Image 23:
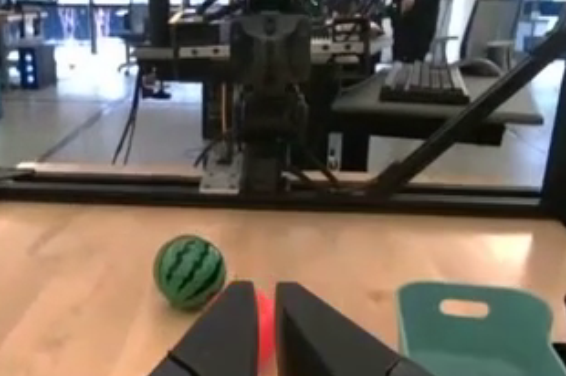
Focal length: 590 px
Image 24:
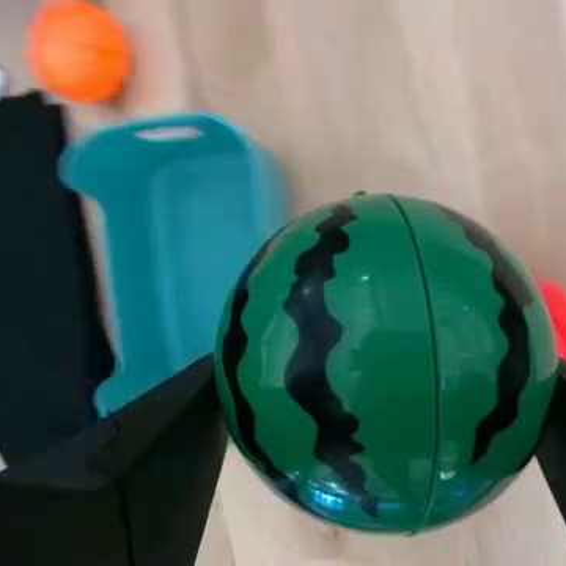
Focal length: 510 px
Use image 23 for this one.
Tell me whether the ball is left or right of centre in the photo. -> Left.
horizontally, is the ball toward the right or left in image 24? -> Right.
